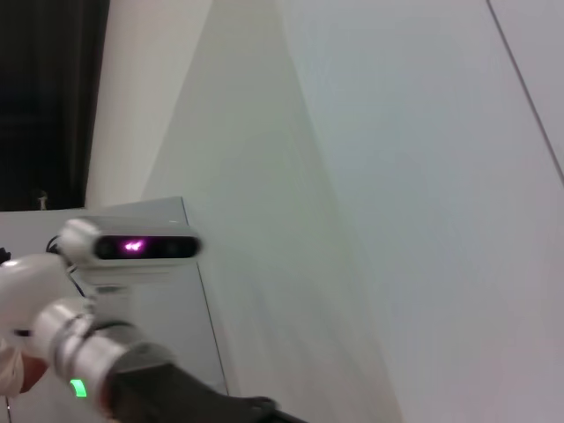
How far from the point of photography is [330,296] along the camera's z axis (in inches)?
35.18

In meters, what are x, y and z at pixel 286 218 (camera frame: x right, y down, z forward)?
(-0.002, 0.011, 0.989)

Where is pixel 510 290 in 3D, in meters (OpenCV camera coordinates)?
(0.233, 0.081, 0.563)

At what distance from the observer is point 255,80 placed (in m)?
1.01

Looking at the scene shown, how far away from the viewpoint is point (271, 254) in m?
1.08

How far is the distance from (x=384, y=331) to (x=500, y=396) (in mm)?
206

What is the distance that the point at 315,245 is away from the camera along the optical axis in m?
0.91

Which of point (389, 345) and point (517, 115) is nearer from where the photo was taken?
point (517, 115)

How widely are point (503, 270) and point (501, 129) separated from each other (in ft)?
0.49

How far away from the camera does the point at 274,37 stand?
91.6 centimetres

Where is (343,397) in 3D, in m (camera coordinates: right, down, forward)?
(0.094, 0.311, 0.907)

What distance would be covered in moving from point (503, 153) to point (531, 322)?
17.3 cm

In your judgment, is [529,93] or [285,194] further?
[285,194]

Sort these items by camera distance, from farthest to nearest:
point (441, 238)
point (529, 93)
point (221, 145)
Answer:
point (221, 145) > point (441, 238) > point (529, 93)

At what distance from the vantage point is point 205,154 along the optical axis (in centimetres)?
133.2

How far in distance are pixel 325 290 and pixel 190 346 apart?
72.9 centimetres

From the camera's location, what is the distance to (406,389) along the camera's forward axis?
74.8 cm

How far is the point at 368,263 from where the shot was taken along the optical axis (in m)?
0.78

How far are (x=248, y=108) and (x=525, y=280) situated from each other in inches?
26.39

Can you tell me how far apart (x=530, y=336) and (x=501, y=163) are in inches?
7.06

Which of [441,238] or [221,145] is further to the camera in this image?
[221,145]

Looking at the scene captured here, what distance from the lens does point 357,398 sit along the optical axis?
34.24 inches

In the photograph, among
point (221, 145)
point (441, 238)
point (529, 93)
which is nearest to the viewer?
point (529, 93)
